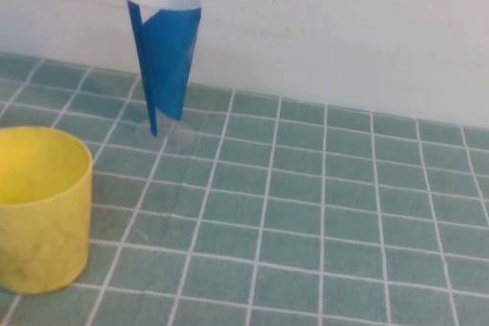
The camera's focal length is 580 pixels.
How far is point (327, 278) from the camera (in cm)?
44.4
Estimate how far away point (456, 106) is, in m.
0.652
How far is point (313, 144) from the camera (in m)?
0.584
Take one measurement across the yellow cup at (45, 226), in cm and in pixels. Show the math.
Actual size ≈ 10.7 cm
Edges: (45, 127), (45, 292)
Size in the image = 292 - 127 = 165 px
